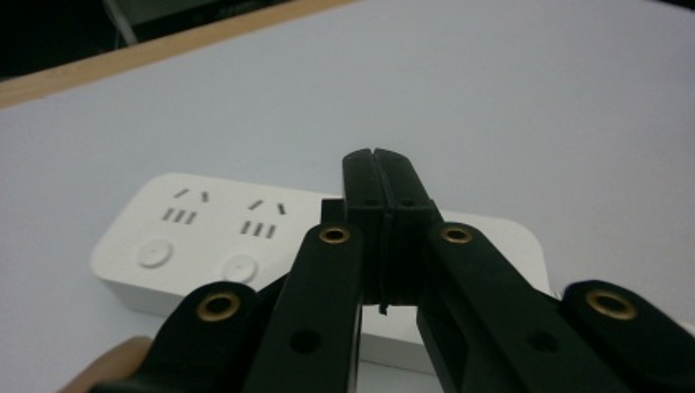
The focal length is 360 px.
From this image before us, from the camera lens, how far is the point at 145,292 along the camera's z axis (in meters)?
0.158

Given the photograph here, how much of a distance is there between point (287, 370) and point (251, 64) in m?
0.346

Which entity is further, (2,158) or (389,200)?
(2,158)

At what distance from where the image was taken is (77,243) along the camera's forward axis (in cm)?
21.0

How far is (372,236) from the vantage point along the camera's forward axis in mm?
86

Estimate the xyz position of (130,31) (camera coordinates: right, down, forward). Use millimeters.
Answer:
(-891, -677, 1446)

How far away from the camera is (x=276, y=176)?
9.51 inches

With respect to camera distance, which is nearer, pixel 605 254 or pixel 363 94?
pixel 605 254

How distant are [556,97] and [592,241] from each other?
0.482 ft

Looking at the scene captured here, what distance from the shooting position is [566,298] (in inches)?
2.47

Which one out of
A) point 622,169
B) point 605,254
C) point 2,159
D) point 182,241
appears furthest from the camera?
point 2,159

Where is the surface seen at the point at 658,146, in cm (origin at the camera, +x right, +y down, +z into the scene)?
(21.7, -3.5, 24.7)

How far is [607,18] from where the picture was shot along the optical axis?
15.19 inches

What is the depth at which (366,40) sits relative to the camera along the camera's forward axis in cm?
37.2

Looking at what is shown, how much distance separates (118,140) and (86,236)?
0.094 meters

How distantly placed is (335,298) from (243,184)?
0.484ft

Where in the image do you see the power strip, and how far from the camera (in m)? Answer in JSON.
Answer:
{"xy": [204, 238], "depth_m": 0.172}

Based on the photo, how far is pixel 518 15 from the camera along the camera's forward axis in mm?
398
